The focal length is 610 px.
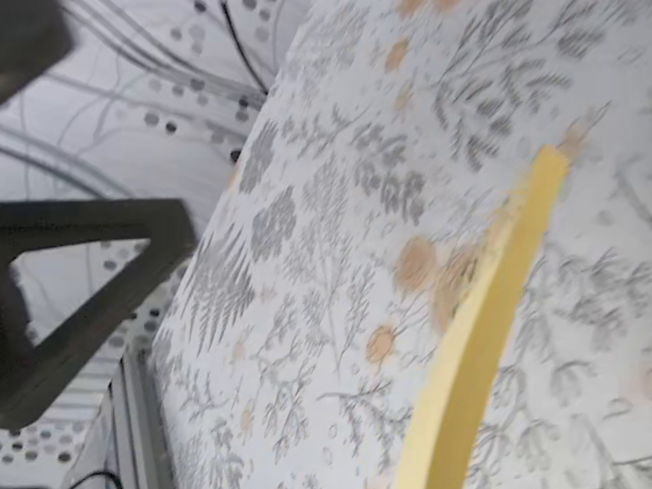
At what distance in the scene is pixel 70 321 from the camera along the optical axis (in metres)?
0.197

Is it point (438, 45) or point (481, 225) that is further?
point (438, 45)

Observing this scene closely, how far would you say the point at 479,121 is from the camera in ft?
0.929

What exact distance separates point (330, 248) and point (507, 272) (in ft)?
0.924

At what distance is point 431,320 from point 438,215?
5.0 centimetres

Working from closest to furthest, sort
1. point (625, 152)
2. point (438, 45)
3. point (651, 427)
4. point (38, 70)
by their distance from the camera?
point (38, 70) → point (651, 427) → point (625, 152) → point (438, 45)

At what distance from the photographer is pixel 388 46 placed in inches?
15.31

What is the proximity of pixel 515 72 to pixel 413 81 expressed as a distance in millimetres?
83

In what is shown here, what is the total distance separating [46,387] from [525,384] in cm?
15.5

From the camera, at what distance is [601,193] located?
8.17 inches

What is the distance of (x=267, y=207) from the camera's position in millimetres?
472

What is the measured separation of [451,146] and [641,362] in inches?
5.87

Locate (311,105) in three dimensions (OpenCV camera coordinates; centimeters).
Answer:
(-0.7, -9.3, 46.2)

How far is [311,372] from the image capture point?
1.103 ft

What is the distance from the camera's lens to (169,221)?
0.663 ft

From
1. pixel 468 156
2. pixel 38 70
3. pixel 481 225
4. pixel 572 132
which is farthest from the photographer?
pixel 468 156

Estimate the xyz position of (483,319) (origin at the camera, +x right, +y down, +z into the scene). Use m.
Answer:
(0.022, 0.010, 0.083)

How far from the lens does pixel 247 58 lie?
2.016 feet

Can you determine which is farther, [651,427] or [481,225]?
[481,225]

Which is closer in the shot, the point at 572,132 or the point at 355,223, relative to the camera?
the point at 572,132

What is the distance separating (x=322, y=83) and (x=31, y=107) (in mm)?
274

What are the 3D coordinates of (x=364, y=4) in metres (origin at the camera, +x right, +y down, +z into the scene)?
(0.030, -0.155, 0.441)

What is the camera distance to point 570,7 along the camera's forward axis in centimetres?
25.5
